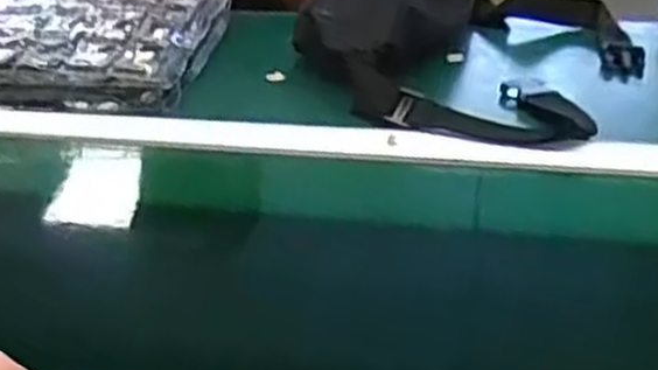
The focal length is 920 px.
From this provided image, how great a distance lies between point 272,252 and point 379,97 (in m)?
0.552

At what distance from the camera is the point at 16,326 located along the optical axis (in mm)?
1791

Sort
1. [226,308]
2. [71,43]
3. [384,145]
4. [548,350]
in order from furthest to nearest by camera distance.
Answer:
[548,350]
[226,308]
[71,43]
[384,145]

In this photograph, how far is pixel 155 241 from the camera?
124.8cm

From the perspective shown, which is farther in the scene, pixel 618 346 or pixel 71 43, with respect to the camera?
pixel 618 346

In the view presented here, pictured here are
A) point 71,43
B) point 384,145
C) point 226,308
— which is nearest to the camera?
point 384,145

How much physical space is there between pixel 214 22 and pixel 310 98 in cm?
16.0

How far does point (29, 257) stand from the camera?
1783 mm

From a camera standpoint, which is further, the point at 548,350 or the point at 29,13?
the point at 548,350

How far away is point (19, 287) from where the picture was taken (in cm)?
178.2

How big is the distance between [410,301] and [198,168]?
36.9cm

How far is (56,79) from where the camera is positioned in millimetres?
833

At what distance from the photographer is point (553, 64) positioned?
3.158 feet

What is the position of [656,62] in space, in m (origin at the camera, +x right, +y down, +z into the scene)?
(0.302, -0.113, 0.912)

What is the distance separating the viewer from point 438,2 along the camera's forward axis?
94.1 cm

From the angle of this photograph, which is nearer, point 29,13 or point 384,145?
point 384,145

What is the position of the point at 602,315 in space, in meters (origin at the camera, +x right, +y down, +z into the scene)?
(0.409, 0.199, 1.435)

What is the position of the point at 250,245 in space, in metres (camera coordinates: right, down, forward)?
(-0.112, 0.086, 1.299)

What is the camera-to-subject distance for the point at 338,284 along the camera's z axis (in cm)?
133.8

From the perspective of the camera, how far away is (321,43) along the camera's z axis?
0.828m

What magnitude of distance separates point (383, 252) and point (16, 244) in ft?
2.599

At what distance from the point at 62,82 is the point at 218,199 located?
0.456m

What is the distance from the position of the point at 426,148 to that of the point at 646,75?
10.11 inches
